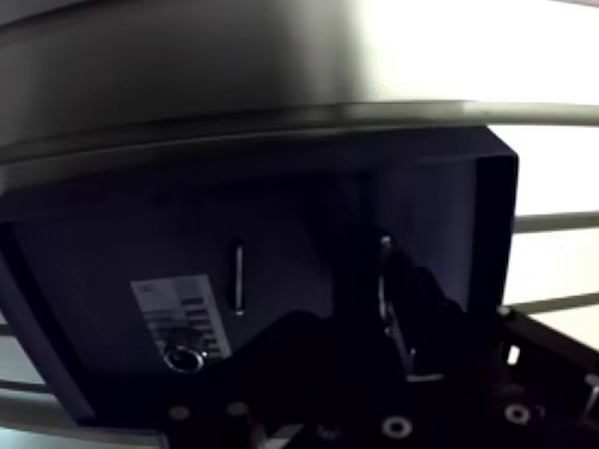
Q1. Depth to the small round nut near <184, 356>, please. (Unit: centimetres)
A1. 20.5

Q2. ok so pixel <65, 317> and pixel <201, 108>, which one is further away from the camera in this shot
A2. pixel <65, 317>

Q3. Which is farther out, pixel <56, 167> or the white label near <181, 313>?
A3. white label near <181, 313>

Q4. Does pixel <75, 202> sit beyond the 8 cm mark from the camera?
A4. yes

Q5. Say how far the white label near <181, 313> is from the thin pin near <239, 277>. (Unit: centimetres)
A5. 3.7

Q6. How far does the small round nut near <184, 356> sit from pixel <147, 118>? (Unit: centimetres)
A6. 11.0

